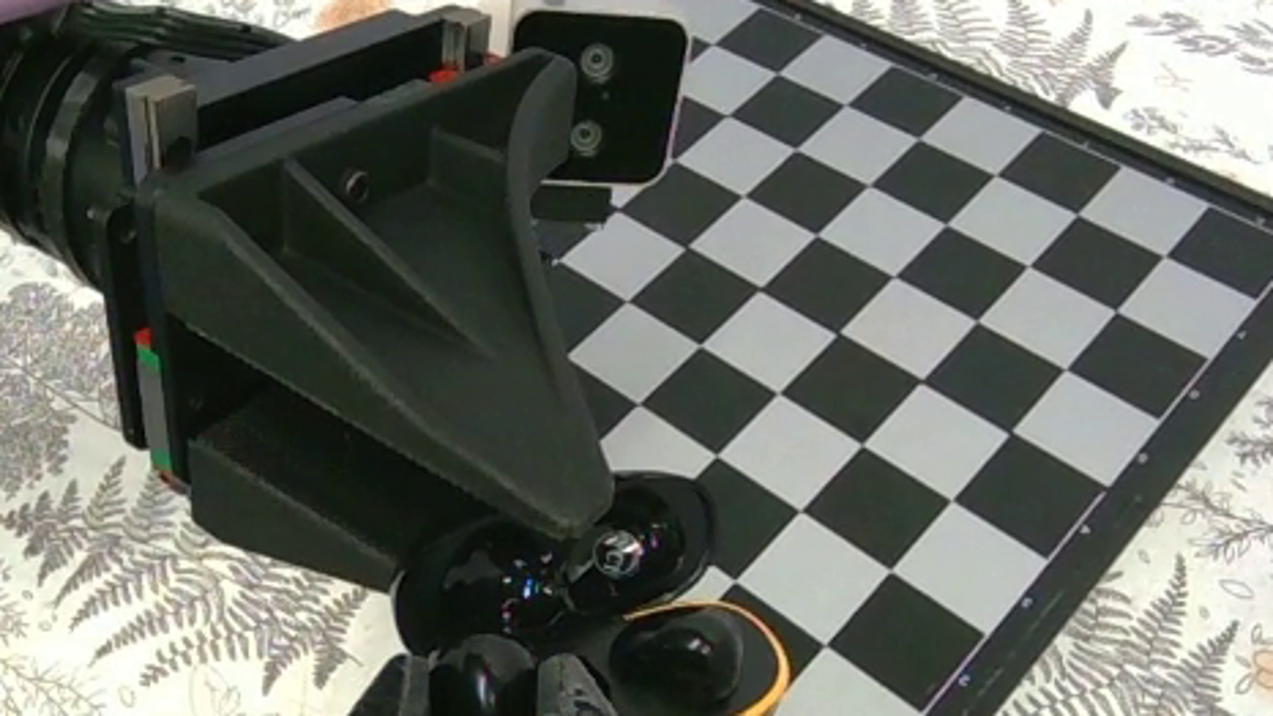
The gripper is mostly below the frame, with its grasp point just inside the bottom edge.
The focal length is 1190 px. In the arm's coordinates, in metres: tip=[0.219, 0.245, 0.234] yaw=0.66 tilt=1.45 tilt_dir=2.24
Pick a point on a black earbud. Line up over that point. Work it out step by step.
Black earbud: at (676, 654)
Going straight down, the gripper lands at: (482, 683)
Offset right in the image ≈ 0.025 m
Offset up in the image ≈ 0.011 m
Image right, in the arm's axes = (cos(yaw), sin(yaw)) = (cos(0.66), sin(0.66)) = (0.790, 0.613)
Image up, in the arm's axes = (-sin(yaw), cos(yaw)) = (-0.613, 0.790)
Move = offset right × image right + offset up × image up = 0.025 × (0.790, 0.613) + 0.011 × (-0.613, 0.790) = (0.013, 0.024) m
New position = tip + move = (0.219, 0.245) + (0.013, 0.024) = (0.232, 0.269) m
Distance to move = √(0.013² + 0.024²) = 0.027 m
Already lined up (within 0.02 m)? 0.027 ≥ 0.02, so no
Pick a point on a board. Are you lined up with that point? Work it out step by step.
Board: at (932, 312)
Going straight down, the gripper lands at: (482, 683)
Offset right in the image ≈ 0.141 m
Offset up in the image ≈ 0.242 m
Image right, in the arm's axes = (cos(yaw), sin(yaw)) = (cos(0.66), sin(0.66)) = (0.790, 0.613)
Image up, in the arm's axes = (-sin(yaw), cos(yaw)) = (-0.613, 0.790)
Move = offset right × image right + offset up × image up = 0.141 × (0.790, 0.613) + 0.242 × (-0.613, 0.790) = (-0.037, 0.278) m
New position = tip + move = (0.219, 0.245) + (-0.037, 0.278) = (0.182, 0.523) m
Distance to move = √((-0.037)² + 0.278²) = 0.280 m
Lined up (within 0.02 m)? 0.280 ≥ 0.02, so no
